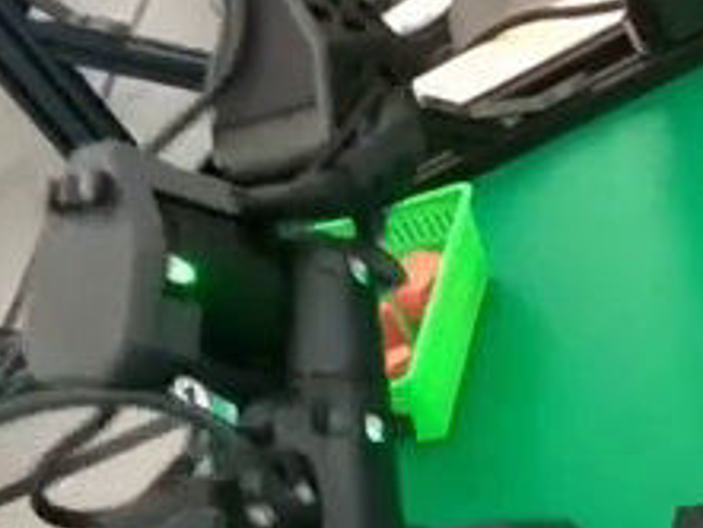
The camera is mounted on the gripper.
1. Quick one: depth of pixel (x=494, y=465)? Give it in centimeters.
Roughly 48.2 centimeters from the viewpoint.
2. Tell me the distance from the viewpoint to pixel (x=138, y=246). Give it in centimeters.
That's 31.3 centimeters.
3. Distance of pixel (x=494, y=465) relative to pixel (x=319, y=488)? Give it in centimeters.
It's about 16.5 centimeters.
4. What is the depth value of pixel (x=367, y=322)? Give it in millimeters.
Close to 371 millimeters.
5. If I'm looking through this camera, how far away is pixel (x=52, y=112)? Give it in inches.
Roughly 25.2 inches from the viewpoint.
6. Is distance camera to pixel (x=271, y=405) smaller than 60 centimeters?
Yes
